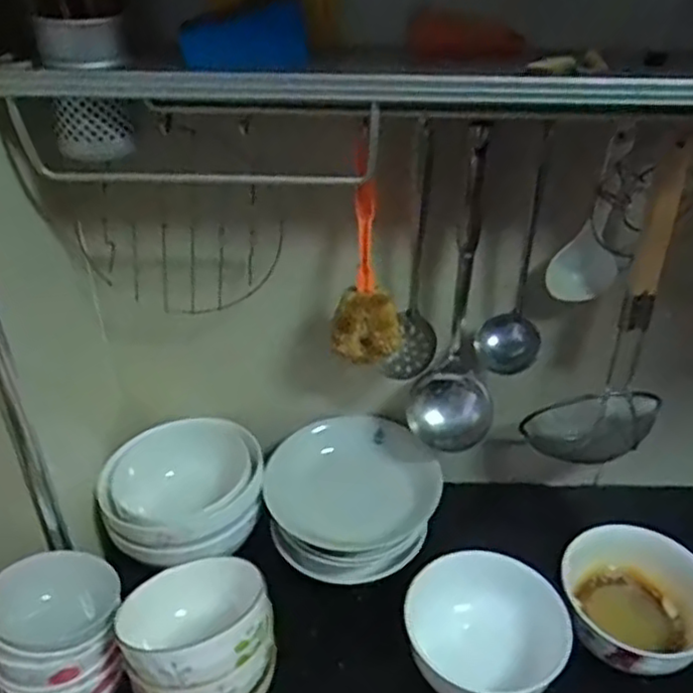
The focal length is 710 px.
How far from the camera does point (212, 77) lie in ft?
1.72

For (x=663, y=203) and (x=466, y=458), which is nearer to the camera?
(x=663, y=203)

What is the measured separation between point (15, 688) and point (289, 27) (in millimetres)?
596

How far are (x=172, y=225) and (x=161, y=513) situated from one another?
33.2cm

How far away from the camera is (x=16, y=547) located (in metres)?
0.82

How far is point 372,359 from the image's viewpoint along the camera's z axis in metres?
0.73

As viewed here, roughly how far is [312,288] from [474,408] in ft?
0.71

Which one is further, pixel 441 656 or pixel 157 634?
pixel 441 656

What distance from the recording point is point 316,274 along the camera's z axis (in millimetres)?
768

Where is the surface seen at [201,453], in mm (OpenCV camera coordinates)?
(-168, 125, 827)

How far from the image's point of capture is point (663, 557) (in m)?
0.76

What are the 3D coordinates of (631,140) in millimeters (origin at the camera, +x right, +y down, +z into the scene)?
(260, -189, 652)

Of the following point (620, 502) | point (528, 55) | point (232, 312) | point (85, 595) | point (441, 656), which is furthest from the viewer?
point (620, 502)

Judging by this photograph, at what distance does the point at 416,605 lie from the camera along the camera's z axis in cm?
74.1

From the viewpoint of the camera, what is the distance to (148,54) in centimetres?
55.3

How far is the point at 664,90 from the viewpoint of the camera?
51.0 cm

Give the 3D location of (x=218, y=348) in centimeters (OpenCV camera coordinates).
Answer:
(-14.8, 0.2, 82.2)

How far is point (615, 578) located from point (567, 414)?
0.614 feet

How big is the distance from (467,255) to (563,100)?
0.699 ft

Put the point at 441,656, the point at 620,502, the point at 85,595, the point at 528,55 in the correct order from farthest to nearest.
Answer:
the point at 620,502 > the point at 441,656 > the point at 85,595 > the point at 528,55

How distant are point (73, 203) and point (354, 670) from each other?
20.78 inches

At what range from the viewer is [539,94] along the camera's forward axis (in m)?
0.50

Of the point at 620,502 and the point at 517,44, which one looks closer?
the point at 517,44
